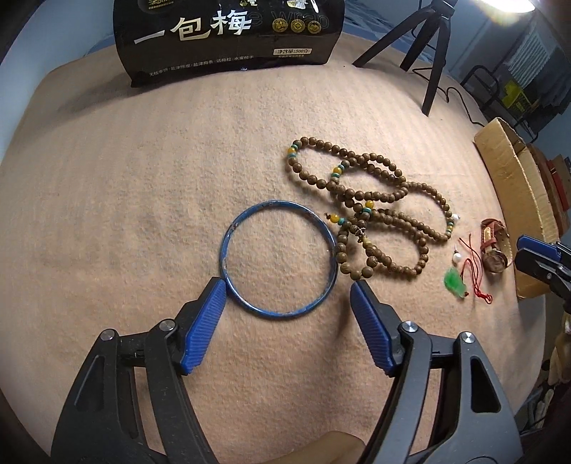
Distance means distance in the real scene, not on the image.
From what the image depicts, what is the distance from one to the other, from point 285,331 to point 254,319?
0.060ft

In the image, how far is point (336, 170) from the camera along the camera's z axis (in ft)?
0.496

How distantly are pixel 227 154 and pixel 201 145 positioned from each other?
0.072ft

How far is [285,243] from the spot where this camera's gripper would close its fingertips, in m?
0.024

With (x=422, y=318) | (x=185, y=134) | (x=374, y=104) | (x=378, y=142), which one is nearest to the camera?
(x=422, y=318)

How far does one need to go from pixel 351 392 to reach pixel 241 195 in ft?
0.478

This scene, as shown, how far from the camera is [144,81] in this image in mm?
157

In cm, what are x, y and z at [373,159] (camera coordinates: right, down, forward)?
(6.9, -5.2, 15.9)

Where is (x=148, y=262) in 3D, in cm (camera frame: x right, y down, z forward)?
(-8.2, 2.2, 11.3)

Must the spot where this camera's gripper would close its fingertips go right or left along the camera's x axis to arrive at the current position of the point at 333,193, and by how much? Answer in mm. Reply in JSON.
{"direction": "right", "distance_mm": 33}

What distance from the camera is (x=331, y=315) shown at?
0.120 metres

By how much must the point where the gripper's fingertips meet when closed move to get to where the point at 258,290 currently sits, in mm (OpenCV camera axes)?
(-15, 2, -11)

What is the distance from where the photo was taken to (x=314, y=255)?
0.433 ft

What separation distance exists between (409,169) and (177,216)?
19.3 cm

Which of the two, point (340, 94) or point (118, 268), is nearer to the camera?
point (118, 268)

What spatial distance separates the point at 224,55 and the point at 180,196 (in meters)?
0.156

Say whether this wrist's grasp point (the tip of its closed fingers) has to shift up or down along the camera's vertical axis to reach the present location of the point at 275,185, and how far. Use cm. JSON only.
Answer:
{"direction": "up", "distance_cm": 6.1}

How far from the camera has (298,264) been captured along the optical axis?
12.8 cm

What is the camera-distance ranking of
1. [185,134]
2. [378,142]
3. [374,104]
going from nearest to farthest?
[185,134], [378,142], [374,104]

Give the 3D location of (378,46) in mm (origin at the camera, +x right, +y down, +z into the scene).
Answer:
(129, -248, 211)

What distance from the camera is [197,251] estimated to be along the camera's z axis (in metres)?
0.121

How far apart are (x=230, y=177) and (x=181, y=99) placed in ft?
0.343

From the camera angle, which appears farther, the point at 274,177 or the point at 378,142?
the point at 378,142

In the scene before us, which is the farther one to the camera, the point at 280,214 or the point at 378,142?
the point at 378,142

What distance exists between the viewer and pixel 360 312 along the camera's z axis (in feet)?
0.327

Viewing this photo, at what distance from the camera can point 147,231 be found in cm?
11.9

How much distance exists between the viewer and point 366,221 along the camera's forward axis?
142mm
